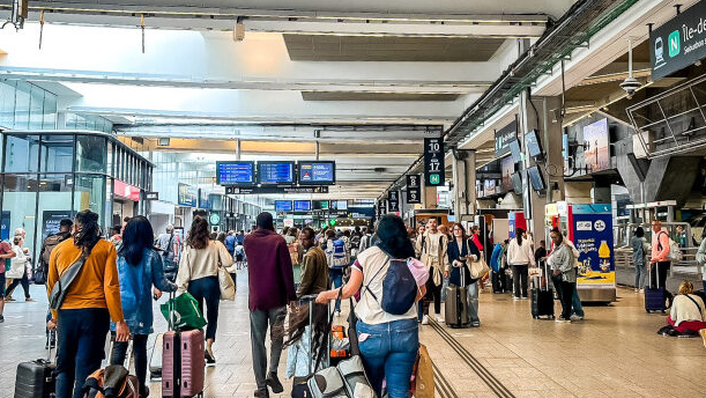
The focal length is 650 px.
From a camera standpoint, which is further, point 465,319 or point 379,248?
point 465,319

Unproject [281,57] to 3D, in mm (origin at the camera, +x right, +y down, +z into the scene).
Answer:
(-1703, -3374, 15513)

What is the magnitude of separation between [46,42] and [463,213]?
49.1 ft

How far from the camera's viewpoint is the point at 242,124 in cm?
2300

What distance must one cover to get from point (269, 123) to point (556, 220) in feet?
40.1

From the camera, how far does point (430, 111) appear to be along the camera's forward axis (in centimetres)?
2153

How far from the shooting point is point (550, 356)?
26.7 ft

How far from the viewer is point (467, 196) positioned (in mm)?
24937

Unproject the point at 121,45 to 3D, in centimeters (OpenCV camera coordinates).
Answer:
(-553, -367, 1567)

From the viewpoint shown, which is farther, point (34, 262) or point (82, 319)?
point (34, 262)

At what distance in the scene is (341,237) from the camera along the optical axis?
1518cm

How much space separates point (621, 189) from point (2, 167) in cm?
2340

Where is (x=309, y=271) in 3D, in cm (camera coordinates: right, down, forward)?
(-47, 77, 707)

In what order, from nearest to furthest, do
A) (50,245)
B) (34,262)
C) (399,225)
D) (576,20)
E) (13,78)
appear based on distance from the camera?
(399,225) < (576,20) < (50,245) < (13,78) < (34,262)

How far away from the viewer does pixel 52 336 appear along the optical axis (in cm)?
546

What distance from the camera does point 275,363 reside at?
6.16 meters

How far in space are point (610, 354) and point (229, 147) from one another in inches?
911

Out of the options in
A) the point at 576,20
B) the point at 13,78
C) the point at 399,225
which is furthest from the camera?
the point at 13,78

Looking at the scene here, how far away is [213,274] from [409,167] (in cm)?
3006

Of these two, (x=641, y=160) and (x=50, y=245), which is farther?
(x=641, y=160)

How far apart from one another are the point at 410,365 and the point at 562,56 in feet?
29.8

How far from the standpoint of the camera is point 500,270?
704 inches

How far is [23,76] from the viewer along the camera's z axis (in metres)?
16.6
